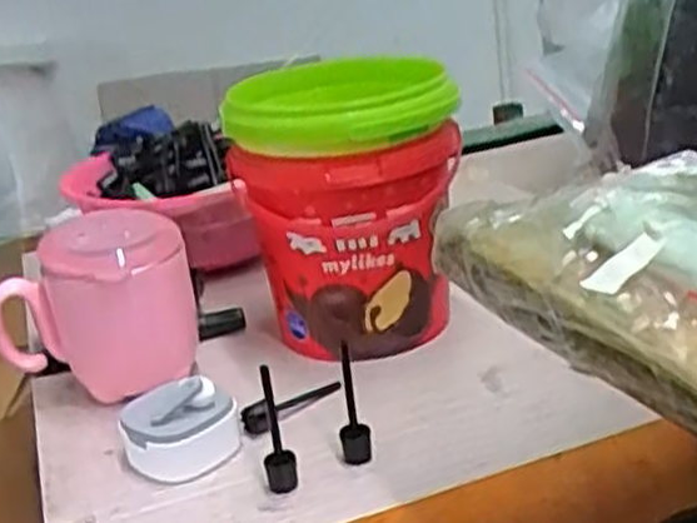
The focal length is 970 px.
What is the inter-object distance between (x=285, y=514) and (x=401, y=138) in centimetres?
20.2

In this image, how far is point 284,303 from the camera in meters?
0.567

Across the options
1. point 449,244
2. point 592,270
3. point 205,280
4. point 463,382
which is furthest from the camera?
point 205,280

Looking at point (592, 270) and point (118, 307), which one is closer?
point (592, 270)

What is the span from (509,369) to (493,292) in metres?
0.211

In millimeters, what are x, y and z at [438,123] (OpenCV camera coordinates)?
(49, -75, 526)

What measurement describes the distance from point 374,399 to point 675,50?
231 millimetres

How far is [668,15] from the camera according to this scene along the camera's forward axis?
43.1 centimetres

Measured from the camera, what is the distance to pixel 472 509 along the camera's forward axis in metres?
0.420

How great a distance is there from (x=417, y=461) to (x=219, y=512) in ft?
0.318

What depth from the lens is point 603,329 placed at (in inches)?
10.44

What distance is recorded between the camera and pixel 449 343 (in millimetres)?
572

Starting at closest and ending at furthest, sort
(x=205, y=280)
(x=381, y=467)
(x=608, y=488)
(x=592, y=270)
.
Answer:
(x=592, y=270) < (x=608, y=488) < (x=381, y=467) < (x=205, y=280)

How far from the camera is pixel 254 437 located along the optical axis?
0.504 m

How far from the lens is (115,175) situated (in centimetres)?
73.4

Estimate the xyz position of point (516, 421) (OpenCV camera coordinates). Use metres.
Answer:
(0.085, 0.081, 0.490)

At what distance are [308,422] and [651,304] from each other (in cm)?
28.2

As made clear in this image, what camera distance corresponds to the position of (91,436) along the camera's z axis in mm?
522

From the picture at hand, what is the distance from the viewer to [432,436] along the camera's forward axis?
487 millimetres

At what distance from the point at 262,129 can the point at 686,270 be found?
0.290 metres

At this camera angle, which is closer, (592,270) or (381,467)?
(592,270)

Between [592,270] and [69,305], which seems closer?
[592,270]

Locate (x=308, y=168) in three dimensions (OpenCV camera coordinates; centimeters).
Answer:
(-2.1, -4.9, 51.0)
